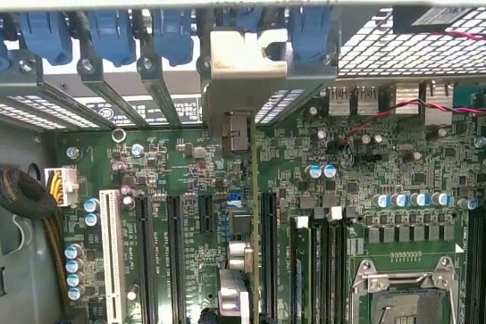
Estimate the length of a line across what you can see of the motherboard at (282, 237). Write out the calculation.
Physical size ≈ 28.3 cm
Edge pixels: (64, 217), (479, 255)
Apparent size = √((479 − 64)² + (255 − 217)²) = 417 px
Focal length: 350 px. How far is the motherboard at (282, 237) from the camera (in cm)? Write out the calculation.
Depth = focal length × physical size ÷ apparent size = 350 × 28.3 ÷ 417 = 23.8 cm
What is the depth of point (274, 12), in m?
0.108
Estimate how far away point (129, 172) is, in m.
0.229
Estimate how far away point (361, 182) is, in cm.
23.4
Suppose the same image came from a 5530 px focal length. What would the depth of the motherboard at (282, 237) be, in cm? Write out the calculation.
Depth = focal length × physical size ÷ apparent size = 5530 × 28.3 ÷ 417 = 375.3 cm
